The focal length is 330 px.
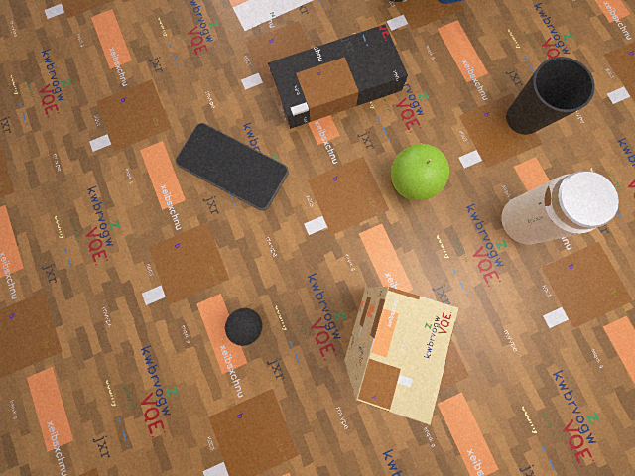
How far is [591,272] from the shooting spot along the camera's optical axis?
0.442 metres

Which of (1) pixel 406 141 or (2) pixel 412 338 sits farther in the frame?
(1) pixel 406 141

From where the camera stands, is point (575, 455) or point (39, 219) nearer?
point (575, 455)

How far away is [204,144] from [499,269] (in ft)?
1.448

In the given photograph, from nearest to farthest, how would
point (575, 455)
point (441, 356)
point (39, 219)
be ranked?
point (441, 356), point (575, 455), point (39, 219)

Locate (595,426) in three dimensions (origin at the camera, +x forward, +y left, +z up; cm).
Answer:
(41.3, -34.7, -23.5)

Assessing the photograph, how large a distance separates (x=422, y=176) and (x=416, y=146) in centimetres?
4.2

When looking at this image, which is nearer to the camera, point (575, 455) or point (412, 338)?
point (412, 338)

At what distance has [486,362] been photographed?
1.403 ft

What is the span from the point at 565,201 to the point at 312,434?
0.395 m

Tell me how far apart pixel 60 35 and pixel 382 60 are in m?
0.495

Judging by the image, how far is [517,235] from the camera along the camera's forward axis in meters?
0.430

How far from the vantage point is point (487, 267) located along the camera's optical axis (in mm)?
446

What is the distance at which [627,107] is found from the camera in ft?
1.565

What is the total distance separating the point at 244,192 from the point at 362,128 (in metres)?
0.193

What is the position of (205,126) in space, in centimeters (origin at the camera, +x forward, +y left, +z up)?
(47.6, 16.0, 16.0)

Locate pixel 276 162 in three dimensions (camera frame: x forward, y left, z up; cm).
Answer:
(46.6, 5.8, 10.6)

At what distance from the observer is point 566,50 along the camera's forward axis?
0.493 metres

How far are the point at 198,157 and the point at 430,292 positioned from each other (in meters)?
0.369

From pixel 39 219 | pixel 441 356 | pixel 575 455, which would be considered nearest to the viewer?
pixel 441 356

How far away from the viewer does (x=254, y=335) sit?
403 millimetres

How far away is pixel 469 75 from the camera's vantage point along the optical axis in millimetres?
489

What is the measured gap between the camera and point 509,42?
1.629 feet
